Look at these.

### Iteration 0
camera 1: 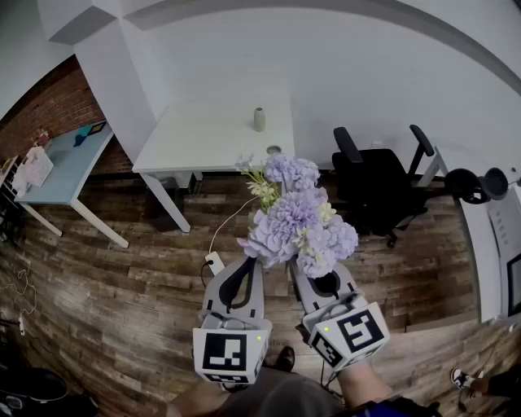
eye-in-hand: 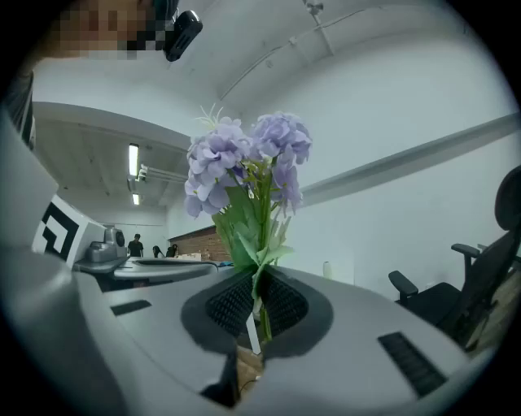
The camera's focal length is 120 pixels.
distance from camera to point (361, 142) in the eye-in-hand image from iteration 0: 0.500m

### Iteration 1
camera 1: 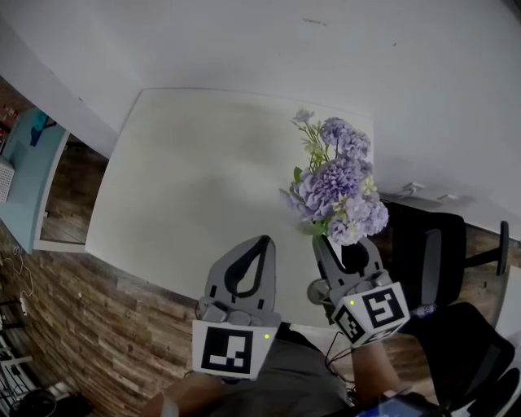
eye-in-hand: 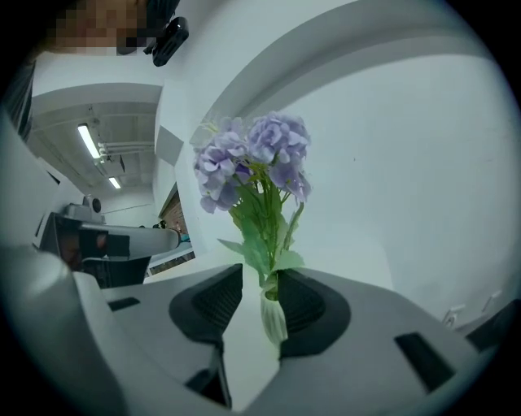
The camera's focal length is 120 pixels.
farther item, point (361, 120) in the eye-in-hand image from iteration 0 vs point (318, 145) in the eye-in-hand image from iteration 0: point (318, 145) in the eye-in-hand image from iteration 0
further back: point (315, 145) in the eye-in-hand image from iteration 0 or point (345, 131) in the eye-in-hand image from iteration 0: point (315, 145) in the eye-in-hand image from iteration 0
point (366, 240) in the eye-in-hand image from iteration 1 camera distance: 0.318m
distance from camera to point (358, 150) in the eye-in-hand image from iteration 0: 0.525m
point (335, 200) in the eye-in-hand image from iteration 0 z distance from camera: 0.675m
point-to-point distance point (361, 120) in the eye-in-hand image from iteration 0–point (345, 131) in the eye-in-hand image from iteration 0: 0.105m
